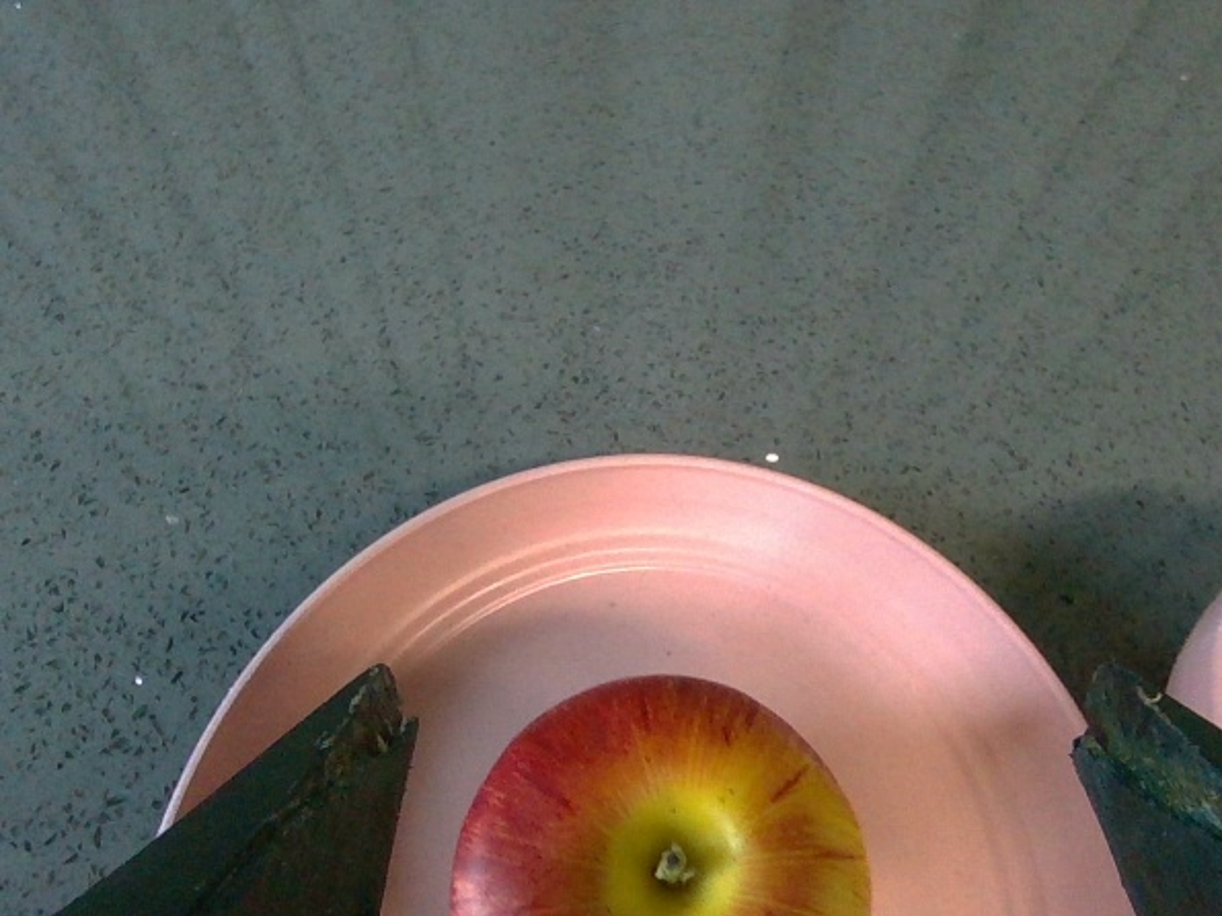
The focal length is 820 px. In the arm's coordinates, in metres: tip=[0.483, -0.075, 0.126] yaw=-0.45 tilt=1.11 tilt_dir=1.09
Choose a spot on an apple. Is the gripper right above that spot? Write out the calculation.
Apple: pixel (662, 851)
Going straight down, the gripper lands at: (692, 755)
Offset right in the image ≈ -0.005 m
Offset up in the image ≈ -0.013 m
Image right, in the arm's axes = (cos(yaw), sin(yaw)) = (cos(-0.45), sin(-0.45)) = (0.900, -0.435)
Image up, in the arm's axes = (-sin(yaw), cos(yaw)) = (0.435, 0.900)
Move = offset right · image right + offset up · image up = -0.005 · (0.900, -0.435) + (-0.013) · (0.435, 0.900) = (-0.010, -0.010) m
Goal = tip + move = (0.483, -0.075) + (-0.010, -0.010) = (0.473, -0.085) m
Length of the move = √((-0.010)² + (-0.010)²) = 0.014 m
Lined up (within 0.02 m)? 0.014 < 0.02, so yes
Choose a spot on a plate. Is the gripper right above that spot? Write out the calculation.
Plate: pixel (863, 596)
Going straight down, the gripper lands at: (692, 755)
Offset right in the image ≈ 0.050 m
Offset up in the image ≈ 0.057 m
Image right, in the arm's axes = (cos(yaw), sin(yaw)) = (cos(-0.45), sin(-0.45)) = (0.900, -0.435)
Image up, in the arm's axes = (-sin(yaw), cos(yaw)) = (0.435, 0.900)
Move = offset right · image right + offset up · image up = 0.050 · (0.900, -0.435) + 0.057 · (0.435, 0.900) = (0.070, 0.030) m
Goal = tip + move = (0.483, -0.075) + (0.070, 0.030) = (0.553, -0.045) m
Length of the move = √(0.070² + 0.030²) = 0.076 m
Lined up (within 0.02 m)? 0.076 ≥ 0.02, so no
